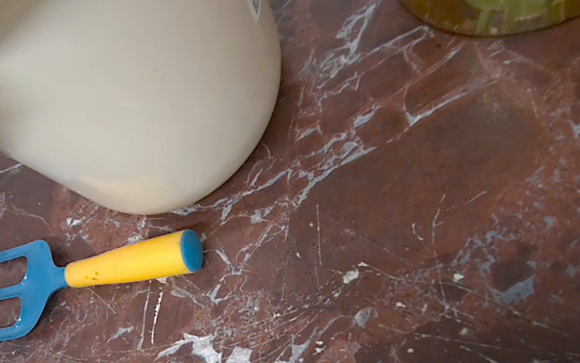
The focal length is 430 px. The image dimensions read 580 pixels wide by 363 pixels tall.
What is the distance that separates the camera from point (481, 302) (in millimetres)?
212

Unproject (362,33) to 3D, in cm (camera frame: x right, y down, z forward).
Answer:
(4.4, -8.6, 30.8)

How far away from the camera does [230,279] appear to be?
0.849ft

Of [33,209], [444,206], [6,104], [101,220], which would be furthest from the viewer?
[33,209]

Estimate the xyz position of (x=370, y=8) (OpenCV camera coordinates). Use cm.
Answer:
(5.0, -10.1, 31.4)

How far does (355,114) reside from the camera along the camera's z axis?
11.10 inches

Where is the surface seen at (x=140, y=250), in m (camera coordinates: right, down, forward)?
(-0.095, 0.041, 0.263)

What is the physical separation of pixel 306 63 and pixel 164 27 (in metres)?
0.139

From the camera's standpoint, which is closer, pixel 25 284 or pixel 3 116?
pixel 3 116

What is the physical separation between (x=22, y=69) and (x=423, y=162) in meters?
0.198

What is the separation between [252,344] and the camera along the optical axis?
23.6cm

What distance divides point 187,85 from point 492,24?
0.171 metres

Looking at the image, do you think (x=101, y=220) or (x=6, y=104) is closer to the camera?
(x=6, y=104)

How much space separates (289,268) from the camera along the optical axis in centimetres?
25.0

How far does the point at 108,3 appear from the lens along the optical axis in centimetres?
16.6

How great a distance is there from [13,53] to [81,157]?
0.065m

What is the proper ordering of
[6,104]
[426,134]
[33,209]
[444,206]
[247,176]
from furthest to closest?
[33,209], [247,176], [426,134], [444,206], [6,104]

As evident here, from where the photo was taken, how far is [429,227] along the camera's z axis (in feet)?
0.775

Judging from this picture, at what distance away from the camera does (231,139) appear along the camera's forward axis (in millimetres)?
260

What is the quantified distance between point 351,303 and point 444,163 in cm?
8.7

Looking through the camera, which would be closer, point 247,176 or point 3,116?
point 3,116

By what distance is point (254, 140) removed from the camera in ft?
0.921

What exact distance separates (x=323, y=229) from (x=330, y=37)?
5.06 inches
